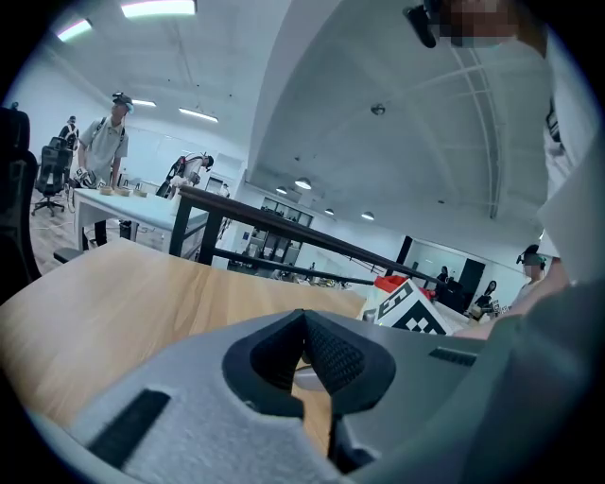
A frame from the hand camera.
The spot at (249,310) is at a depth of 360 millimetres.
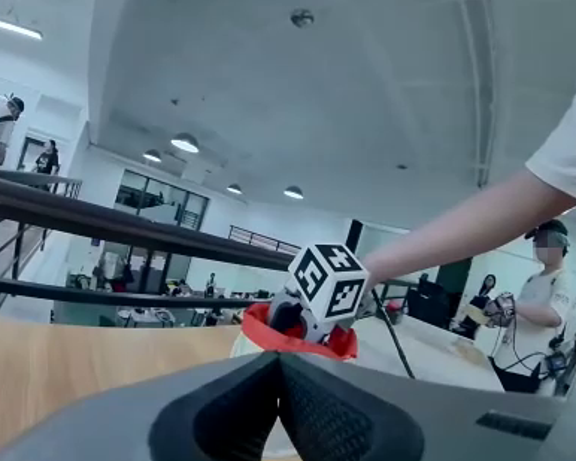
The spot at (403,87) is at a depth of 2634 millimetres.
